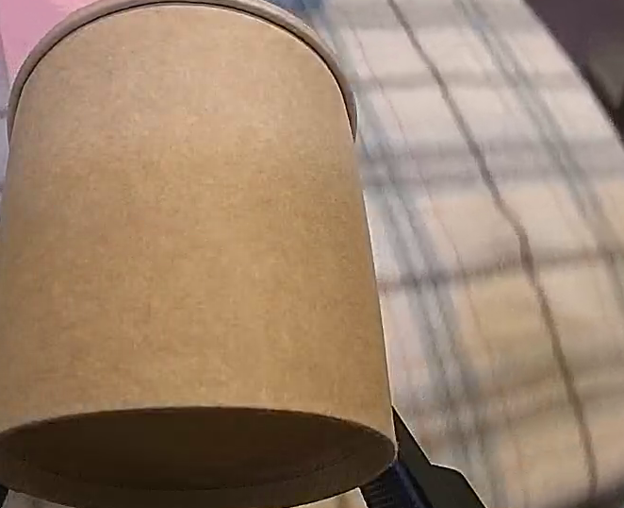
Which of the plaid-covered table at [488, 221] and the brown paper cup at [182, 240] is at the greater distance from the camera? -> Looks like the plaid-covered table.
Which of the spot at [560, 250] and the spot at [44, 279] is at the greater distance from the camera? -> Looks like the spot at [560, 250].
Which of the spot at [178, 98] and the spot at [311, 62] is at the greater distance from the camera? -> Looks like the spot at [311, 62].
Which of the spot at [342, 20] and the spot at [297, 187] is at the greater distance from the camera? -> Looks like the spot at [342, 20].
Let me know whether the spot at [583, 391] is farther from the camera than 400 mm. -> no
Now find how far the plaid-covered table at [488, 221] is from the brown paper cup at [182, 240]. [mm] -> The distance is about 174 mm.
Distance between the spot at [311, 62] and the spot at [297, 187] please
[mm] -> Estimated: 35 mm.
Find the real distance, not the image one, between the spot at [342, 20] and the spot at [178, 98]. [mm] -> It comes to 215 mm.
